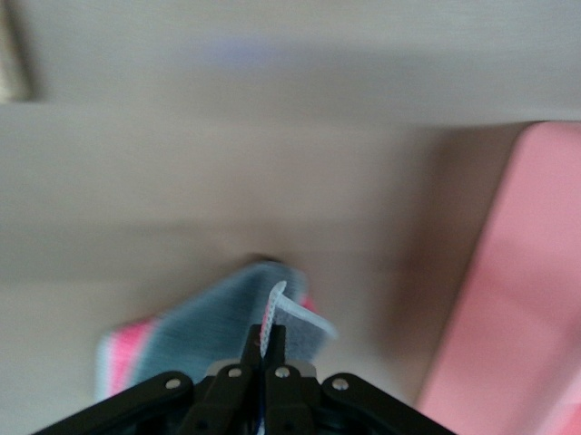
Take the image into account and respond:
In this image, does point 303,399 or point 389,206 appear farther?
point 389,206

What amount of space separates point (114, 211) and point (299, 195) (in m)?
0.105

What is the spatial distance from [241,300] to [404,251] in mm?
115

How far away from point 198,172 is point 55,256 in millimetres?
99

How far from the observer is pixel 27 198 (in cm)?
18.5

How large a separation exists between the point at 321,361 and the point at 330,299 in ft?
0.214

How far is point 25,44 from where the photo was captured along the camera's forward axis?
0.502ft

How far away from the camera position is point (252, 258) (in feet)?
0.740

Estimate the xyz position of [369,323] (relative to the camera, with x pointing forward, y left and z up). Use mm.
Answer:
(271, -60, -81)

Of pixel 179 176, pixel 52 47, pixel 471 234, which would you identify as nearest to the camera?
pixel 52 47

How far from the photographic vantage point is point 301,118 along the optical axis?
7.38 inches

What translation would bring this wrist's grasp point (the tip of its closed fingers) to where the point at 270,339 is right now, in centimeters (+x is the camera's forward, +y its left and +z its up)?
(-2.0, -0.2, 1.0)

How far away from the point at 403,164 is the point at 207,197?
4.61 inches

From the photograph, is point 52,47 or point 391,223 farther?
point 391,223

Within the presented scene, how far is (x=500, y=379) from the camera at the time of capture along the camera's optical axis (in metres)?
0.218

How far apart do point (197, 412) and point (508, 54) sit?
0.221 metres

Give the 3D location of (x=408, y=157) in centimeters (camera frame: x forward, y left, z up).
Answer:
(20.8, -6.9, 3.7)

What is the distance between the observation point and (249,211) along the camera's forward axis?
209 millimetres

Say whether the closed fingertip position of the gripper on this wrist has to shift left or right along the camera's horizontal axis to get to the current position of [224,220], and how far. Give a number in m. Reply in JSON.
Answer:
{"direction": "left", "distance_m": 0.030}

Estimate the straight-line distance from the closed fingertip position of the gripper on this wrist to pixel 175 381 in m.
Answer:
0.060

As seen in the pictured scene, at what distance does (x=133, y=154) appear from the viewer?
18.3 cm

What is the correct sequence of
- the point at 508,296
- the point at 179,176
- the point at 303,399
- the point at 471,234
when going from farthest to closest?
the point at 471,234 > the point at 508,296 > the point at 179,176 > the point at 303,399

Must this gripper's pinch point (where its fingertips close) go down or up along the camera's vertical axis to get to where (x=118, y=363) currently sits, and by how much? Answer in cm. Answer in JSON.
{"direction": "down", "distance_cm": 4.0}

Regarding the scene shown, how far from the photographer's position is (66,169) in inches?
7.12

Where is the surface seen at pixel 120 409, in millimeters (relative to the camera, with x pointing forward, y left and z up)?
(97, 48, -53)

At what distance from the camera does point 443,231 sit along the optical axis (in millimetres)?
239

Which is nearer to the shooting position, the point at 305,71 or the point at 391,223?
the point at 305,71
